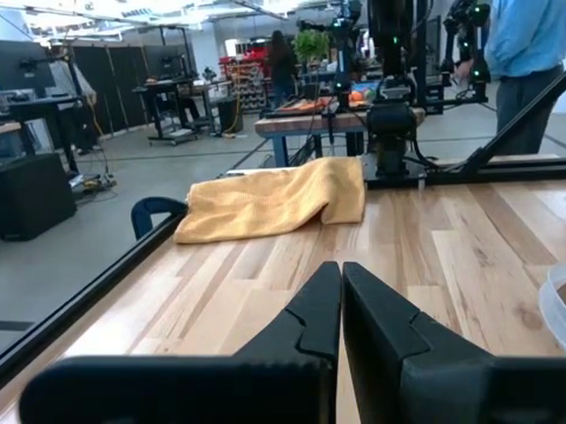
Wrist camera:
The range from the camera to pixel (64,375) is 0.04 meters.
The photo places pixel (4,48) at a depth of 3.46 meters.
Measured from the camera, the closer of pixel (202,64) and pixel (461,187) is pixel (461,187).
